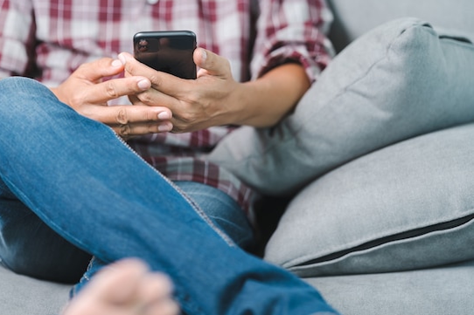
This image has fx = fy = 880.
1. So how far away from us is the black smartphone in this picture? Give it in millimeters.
1020
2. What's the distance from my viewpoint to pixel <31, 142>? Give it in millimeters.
892
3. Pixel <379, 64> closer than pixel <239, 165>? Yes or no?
yes
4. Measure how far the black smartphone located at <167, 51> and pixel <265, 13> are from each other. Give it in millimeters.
333
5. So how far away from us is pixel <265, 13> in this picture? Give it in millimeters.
1312
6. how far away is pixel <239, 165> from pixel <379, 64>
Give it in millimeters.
268
